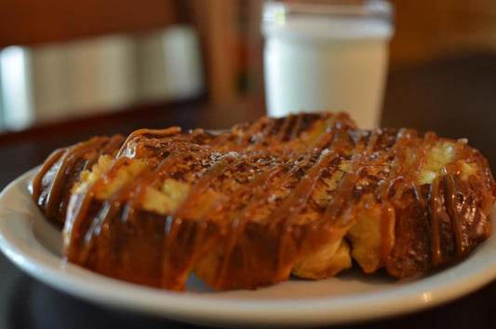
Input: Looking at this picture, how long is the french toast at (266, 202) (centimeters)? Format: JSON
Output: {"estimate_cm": 20.0}
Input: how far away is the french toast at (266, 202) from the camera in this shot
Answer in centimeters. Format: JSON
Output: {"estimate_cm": 35.8}
